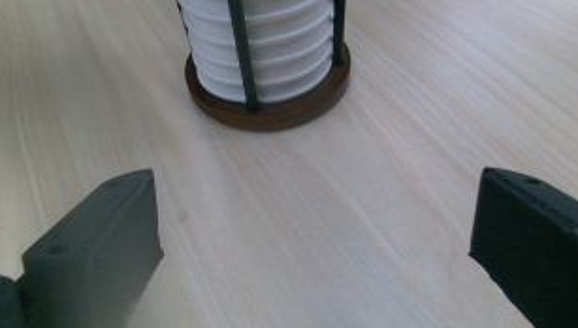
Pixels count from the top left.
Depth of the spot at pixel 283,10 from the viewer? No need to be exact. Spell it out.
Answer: Twenty centimetres.
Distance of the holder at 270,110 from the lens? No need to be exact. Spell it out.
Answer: Twenty-four centimetres.
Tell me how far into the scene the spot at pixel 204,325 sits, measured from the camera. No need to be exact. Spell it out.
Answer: Eighteen centimetres.
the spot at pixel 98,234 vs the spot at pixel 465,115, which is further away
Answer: The spot at pixel 465,115.
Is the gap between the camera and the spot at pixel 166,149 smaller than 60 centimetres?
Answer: Yep.
